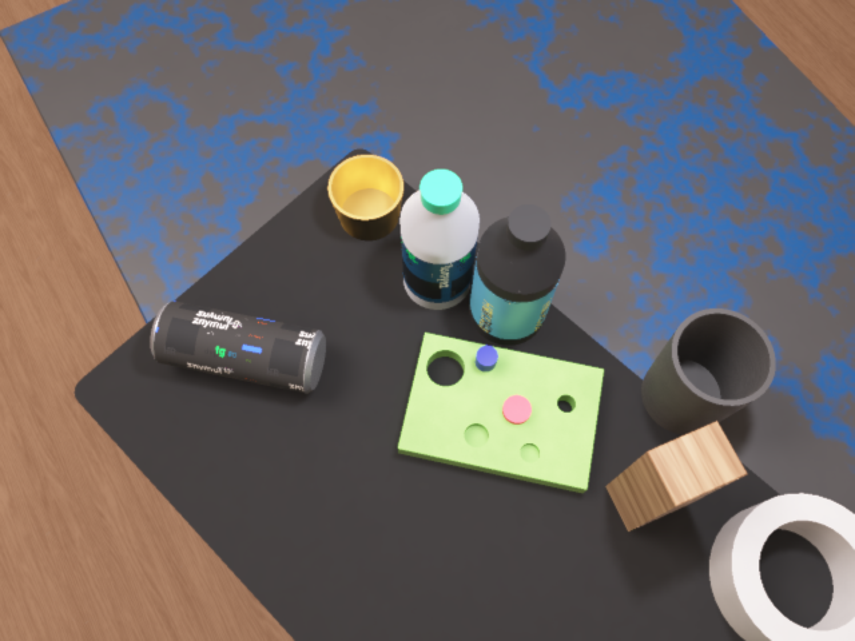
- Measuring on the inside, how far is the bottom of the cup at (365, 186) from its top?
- 4.4cm
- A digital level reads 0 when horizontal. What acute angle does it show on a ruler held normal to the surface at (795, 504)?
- 90 degrees
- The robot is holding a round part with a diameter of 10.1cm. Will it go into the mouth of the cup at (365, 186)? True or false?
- false
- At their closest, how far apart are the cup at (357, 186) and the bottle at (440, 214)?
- 2.7cm
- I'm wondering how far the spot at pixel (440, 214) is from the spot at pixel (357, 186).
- 18.1cm
